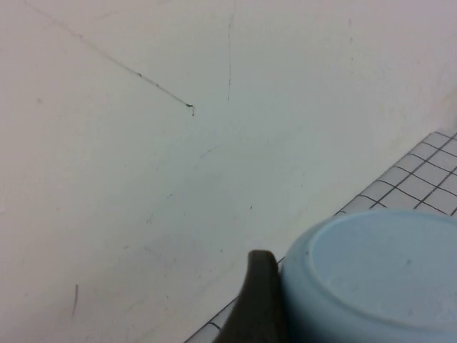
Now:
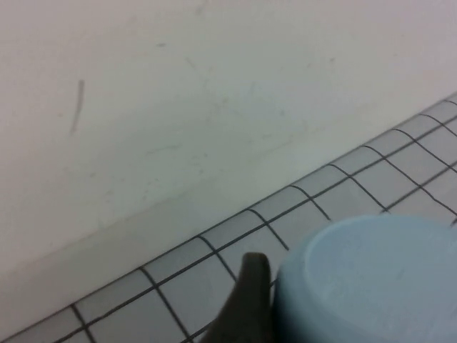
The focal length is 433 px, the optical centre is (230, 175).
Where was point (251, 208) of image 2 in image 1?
[211, 323]
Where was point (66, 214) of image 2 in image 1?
out of view
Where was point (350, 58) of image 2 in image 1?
[263, 203]
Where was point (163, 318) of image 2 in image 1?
out of view
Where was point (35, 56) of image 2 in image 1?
[39, 287]
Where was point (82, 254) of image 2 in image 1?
out of view
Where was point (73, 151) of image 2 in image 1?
[68, 330]
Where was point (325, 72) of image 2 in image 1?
[246, 218]
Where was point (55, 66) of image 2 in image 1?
[52, 287]
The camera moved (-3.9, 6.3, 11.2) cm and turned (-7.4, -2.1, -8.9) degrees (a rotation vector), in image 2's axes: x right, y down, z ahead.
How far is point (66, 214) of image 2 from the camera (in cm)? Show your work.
Match in image 1: out of view, so can't triangulate
Depth by eye ≈ 24.3 cm
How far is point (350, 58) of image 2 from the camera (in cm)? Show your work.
Match in image 1: (263, 203)
Lens distortion: small
With the camera's turn undone = (263, 203) rotated by (7.4, 2.1, 8.9) degrees = (279, 153)
Disparity in y = 153 - 58 = 95 px
Pixels from centre = 153 - 175 = -22 px
Depth = (focal length × move down - pixels from centre × move ahead) / disparity = (433 × 6.3 - (-22) × 11.2) / 95 = (2727.9 - (-246.4)) / 95 = 2974.3 / 95 = 31.3 cm
